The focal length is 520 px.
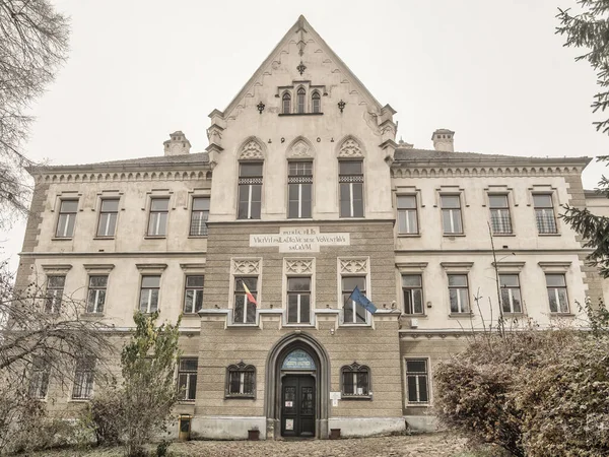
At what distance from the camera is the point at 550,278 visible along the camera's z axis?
982 inches

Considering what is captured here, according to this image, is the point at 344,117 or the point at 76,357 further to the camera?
the point at 344,117

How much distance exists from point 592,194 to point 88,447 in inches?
1014

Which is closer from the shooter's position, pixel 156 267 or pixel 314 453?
pixel 314 453

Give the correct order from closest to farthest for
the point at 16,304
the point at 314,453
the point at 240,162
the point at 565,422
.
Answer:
1. the point at 565,422
2. the point at 16,304
3. the point at 314,453
4. the point at 240,162

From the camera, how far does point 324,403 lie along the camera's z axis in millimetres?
21625

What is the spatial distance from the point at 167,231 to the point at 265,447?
1219cm

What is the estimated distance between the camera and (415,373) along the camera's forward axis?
23.5m

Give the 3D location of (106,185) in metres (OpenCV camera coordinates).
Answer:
(-10.54, -2.29, 27.58)

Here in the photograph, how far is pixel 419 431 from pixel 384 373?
2935mm

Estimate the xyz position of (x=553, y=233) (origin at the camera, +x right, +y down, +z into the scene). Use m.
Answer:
(12.27, 0.22, 25.56)

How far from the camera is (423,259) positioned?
25.2 meters

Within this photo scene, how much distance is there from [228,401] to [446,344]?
10.0 metres

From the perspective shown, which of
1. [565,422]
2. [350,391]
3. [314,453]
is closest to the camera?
[565,422]

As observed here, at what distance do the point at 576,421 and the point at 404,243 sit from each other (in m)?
18.2

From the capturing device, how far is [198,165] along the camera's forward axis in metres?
27.2

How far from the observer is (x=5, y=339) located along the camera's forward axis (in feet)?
38.2

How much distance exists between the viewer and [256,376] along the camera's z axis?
21.9 metres

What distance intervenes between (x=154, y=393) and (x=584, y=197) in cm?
2239

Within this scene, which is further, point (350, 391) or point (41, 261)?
point (41, 261)

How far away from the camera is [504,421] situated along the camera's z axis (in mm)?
11664

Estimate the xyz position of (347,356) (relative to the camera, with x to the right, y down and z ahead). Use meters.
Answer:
(1.83, 5.44, 22.00)

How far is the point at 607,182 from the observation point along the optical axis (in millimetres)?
14648
